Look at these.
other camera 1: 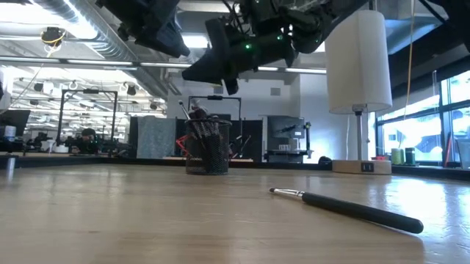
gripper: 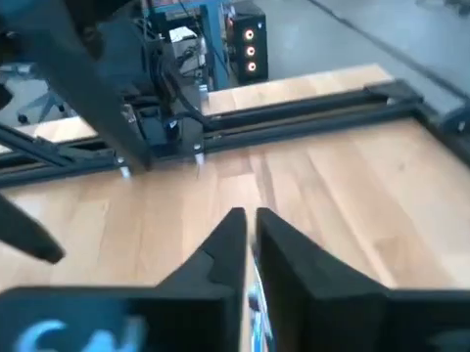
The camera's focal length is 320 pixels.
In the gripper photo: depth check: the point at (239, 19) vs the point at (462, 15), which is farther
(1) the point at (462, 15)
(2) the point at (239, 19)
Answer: (1)
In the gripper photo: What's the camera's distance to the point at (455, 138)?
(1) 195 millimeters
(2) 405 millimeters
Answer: (2)
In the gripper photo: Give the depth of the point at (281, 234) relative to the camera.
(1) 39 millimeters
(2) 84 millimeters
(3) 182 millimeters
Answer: (2)
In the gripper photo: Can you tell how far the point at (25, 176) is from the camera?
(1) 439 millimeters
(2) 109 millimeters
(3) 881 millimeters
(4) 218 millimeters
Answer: (1)
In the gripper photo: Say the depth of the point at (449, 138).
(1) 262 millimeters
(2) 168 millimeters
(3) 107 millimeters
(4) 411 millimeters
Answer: (4)
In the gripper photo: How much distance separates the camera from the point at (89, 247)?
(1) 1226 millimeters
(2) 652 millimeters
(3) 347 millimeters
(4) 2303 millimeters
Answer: (3)
